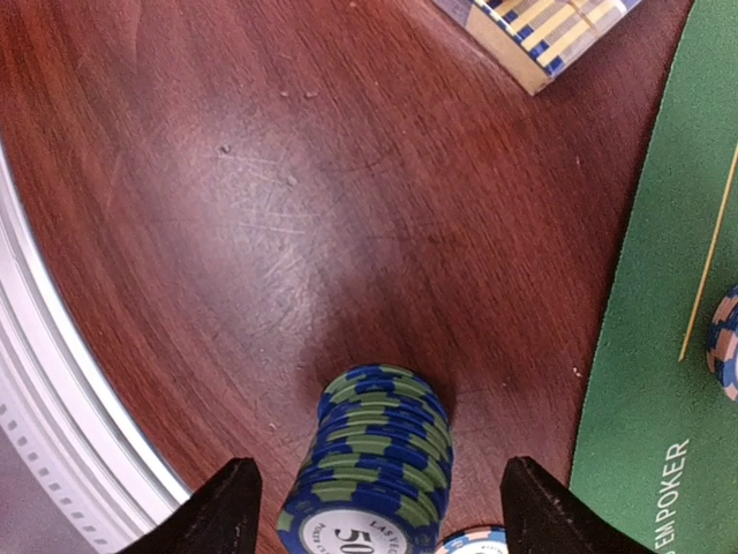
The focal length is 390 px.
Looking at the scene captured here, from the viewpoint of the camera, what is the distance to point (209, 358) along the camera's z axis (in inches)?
4.83

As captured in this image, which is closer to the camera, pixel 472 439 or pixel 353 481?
pixel 353 481

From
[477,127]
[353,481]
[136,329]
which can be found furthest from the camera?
[136,329]

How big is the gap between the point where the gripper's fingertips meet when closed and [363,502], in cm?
1.7

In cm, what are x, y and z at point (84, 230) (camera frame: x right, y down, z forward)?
(-10.9, -1.7, 11.9)

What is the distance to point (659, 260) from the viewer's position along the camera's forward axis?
9.8cm

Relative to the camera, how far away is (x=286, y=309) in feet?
0.380

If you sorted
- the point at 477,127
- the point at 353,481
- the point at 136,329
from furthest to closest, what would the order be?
the point at 136,329, the point at 477,127, the point at 353,481

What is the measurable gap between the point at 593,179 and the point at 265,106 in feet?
0.317

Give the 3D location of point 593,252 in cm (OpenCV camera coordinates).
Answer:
(6.4, -0.6, 10.2)

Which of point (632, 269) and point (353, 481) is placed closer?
point (353, 481)

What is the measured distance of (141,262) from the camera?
0.388 feet

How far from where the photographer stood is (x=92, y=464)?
144 mm

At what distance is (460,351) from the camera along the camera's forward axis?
0.370 ft

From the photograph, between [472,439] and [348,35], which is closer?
[348,35]

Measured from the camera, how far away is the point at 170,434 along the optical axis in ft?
0.436

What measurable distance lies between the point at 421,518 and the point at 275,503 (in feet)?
0.277

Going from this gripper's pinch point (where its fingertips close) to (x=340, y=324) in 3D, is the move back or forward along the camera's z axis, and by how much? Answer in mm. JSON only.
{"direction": "forward", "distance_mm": 23}

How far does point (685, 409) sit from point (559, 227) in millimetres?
88

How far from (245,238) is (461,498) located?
0.117 m

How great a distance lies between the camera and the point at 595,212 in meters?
0.100

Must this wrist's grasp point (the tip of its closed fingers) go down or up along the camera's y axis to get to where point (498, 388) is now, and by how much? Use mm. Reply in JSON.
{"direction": "up", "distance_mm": 19}

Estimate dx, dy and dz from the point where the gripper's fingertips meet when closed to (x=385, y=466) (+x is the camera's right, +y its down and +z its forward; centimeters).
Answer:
(0.1, -1.1, -1.1)

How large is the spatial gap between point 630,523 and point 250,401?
16.5 centimetres

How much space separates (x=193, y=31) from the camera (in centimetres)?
10.0

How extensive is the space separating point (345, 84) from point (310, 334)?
0.241 ft

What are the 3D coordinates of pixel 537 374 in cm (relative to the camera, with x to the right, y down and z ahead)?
(5.1, 3.1, 11.2)
